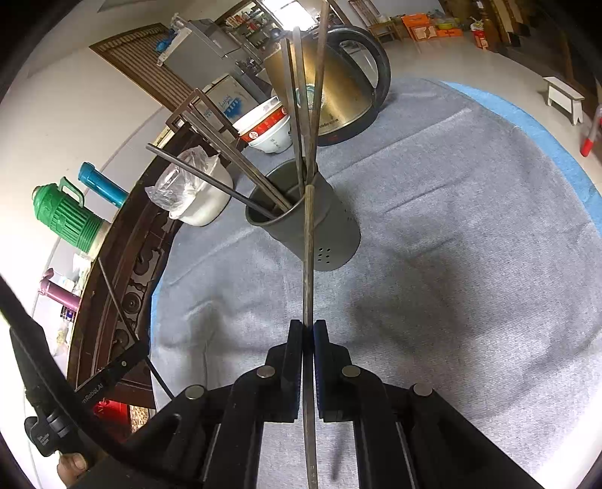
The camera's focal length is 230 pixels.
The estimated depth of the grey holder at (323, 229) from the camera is 203 mm.
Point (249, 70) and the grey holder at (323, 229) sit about 3036 mm from each other.
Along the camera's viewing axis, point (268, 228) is 191 mm out.
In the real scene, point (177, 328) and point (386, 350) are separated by 383 mm, point to point.
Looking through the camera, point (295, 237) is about 202 mm away.
